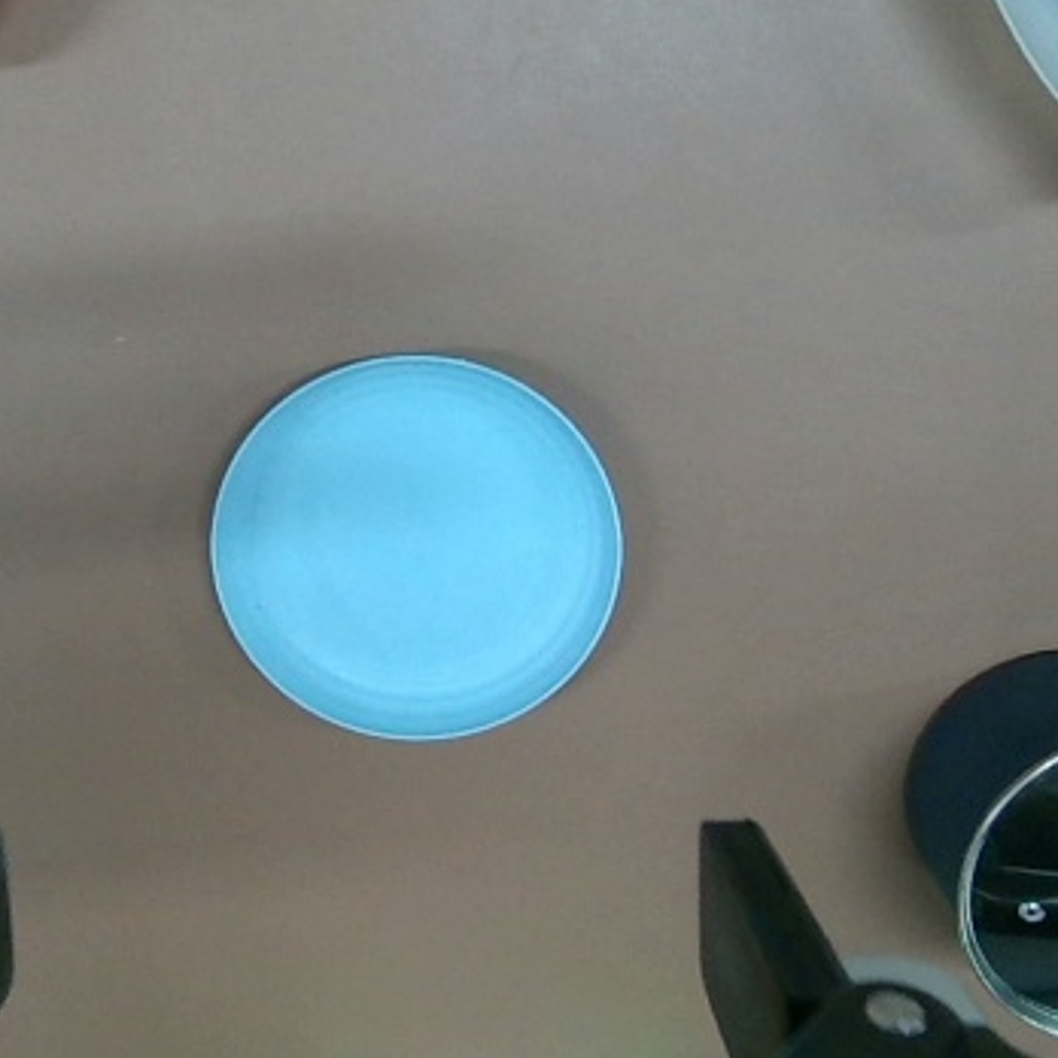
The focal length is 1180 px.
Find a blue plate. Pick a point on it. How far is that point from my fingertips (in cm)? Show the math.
Where the fingertips would meet: pixel (358, 840), depth ~ 16.4 cm
Blue plate: pixel (418, 548), depth ~ 59.3 cm
Ahead = object depth - fingertip depth = 59.3 - 16.4 = 42.9 cm
Right of the fingertips ~ 0.2 cm
Down from the fingertips ~ 0.9 cm
Total distance = sqrt(ahead**2 + right**2 + down**2) = sqrt(42.9**2 + 0.2**2 + 0.9**2) = 42.9 cm
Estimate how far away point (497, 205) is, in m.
0.55
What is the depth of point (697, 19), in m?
0.53
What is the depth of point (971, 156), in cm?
54.3
